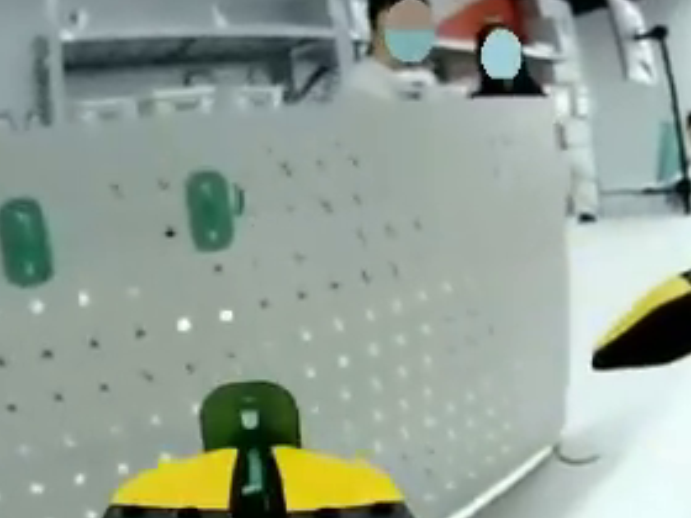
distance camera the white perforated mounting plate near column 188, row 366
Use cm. 28.4 centimetres.
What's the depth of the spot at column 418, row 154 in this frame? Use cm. 37.4 centimetres.
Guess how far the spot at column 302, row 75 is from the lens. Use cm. 306.0 centimetres.
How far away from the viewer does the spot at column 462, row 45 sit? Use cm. 338.3 centimetres.
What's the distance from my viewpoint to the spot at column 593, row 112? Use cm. 471.0 centimetres.
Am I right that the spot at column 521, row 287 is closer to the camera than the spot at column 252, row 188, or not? No.
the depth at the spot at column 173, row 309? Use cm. 27.5 centimetres.
